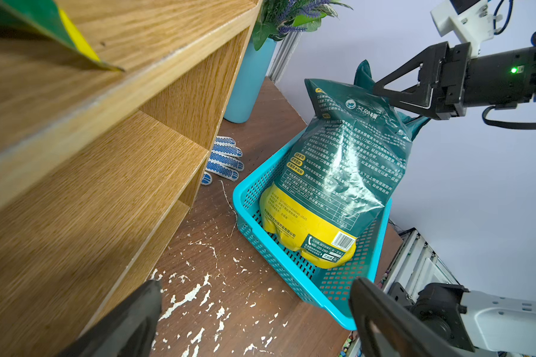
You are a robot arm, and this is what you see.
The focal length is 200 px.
Q1. Find the distance between the teal vase seen at <255, 65> and the camera. Round it.
A1. ~44 cm

Q2. After a 10 cm push forward along its pointing axis, is the end effector still shy of the bag seen at <330, 191>?
A2. yes

Q3. Left of the end effector or right of it, where's the blue basket seen at <328, 284>?
A3. right

Q4. Up or down from the gripper's aim in the wrist cam: how far to the teal vase seen at <255, 65>? Round it.
A4. up: 9 cm

